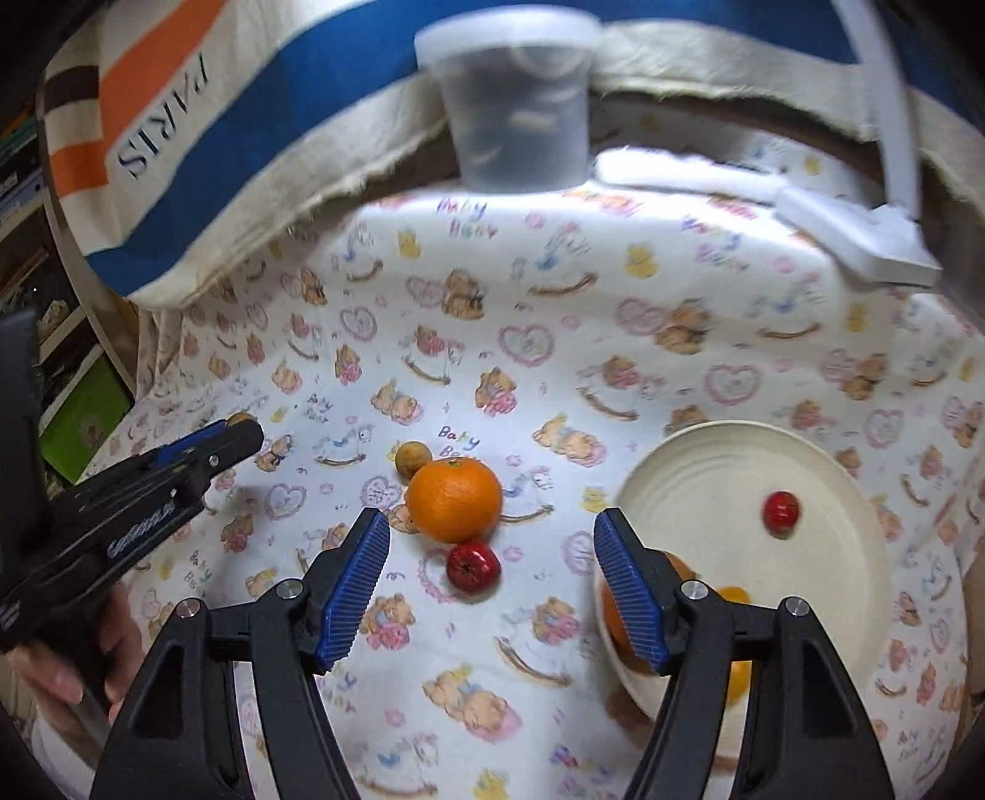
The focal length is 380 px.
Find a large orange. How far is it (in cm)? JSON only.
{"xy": [453, 498], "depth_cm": 17.4}
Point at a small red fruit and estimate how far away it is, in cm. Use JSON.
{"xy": [473, 568], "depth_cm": 16.9}
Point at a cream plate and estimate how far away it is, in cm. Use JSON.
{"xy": [692, 498], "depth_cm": 19.4}
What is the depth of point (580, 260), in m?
0.178
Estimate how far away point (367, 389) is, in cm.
29.2
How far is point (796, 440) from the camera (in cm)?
18.5
